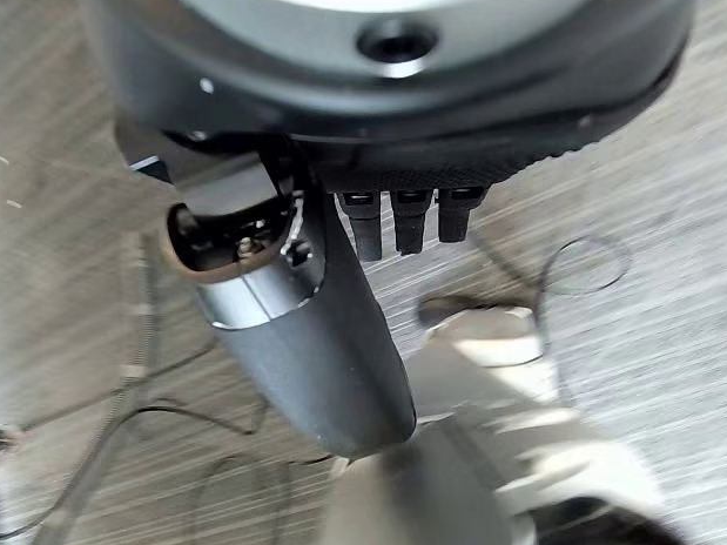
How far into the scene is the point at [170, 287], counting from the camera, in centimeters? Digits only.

80.3

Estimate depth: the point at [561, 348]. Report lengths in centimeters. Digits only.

59.4

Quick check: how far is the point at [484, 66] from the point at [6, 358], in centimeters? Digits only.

135.2

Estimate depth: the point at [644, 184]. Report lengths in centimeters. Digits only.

55.3

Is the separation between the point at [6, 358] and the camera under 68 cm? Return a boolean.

false

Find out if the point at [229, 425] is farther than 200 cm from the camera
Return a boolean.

false

